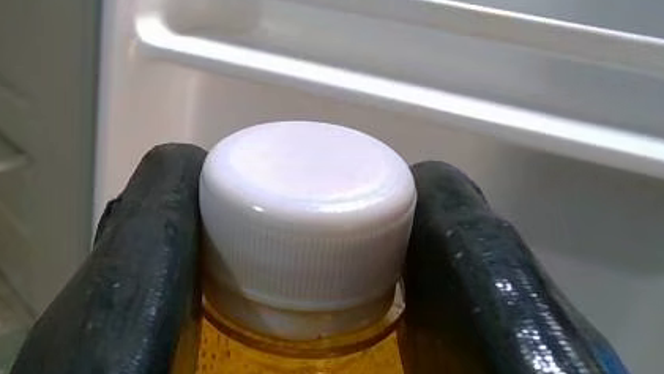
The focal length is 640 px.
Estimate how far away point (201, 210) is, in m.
0.081
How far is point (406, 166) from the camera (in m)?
0.087
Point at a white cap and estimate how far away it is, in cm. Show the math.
Pixel: (308, 202)
Edges: (205, 231), (409, 231)
Span in pixels = 409 - 205 = 204 px
Real span ≈ 2.6 cm
Distance = focal length * real span / span in pixels = 640 * 2.6 / 204 = 8.2 cm
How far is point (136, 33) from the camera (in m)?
0.336
